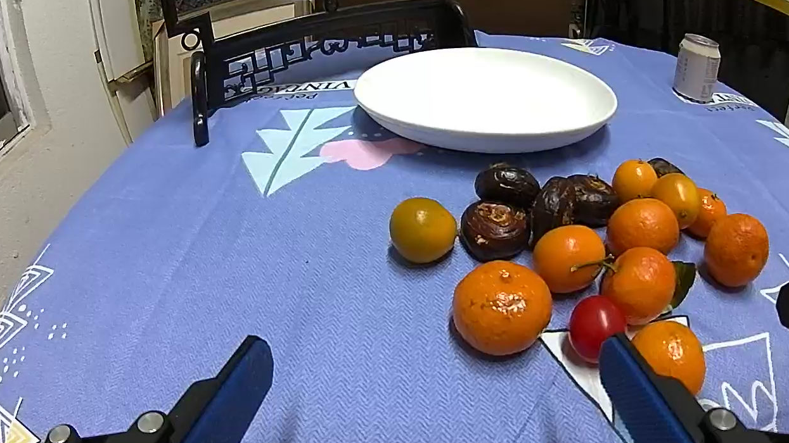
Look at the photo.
Estimate depth: the red cherry tomato. Report lengths in centimetres. No need to be exact. 16
Estimate depth: the yellow-green fruit. Report lengths in centimetres. No need to be exact. 21
Estimate depth: the white plate. Report lengths in centimetres. No need to be exact. 39
Estimate depth: the drink can. Report lengths in centimetres. No need to be exact. 41
Is the yellow-green fruit more than 7 cm in width? no
distance the white plate near (488,100) and the drink can near (699,57)
Report lengths in centimetres. No need to be exact. 32
